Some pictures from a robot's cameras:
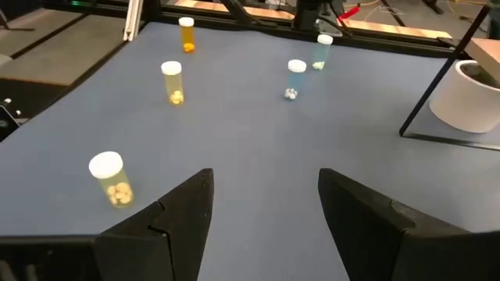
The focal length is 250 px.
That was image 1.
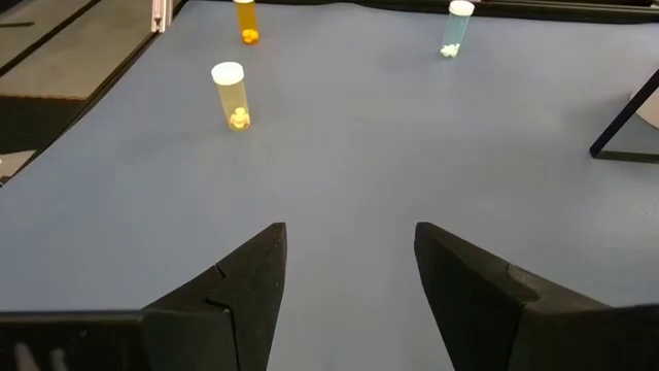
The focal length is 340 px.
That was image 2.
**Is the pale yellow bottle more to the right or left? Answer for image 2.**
left

